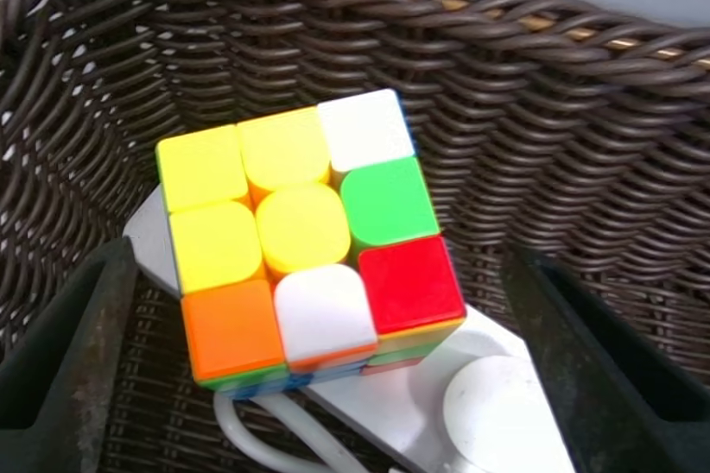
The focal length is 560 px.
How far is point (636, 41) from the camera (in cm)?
12.8
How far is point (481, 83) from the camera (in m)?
0.145
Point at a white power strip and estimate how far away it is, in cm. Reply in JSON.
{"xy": [414, 411], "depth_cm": 15.5}
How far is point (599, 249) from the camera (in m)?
0.201
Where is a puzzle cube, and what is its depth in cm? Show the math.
Location: (303, 230)
Edges: (178, 274), (434, 220)
Size in pixels = √((434 - 178)² + (274 - 220)²) = 262 px
Actual size ≈ 5.5 cm
Depth = focal length × actual size / size in pixels = 560 × 5.5 / 262 = 11.8 cm
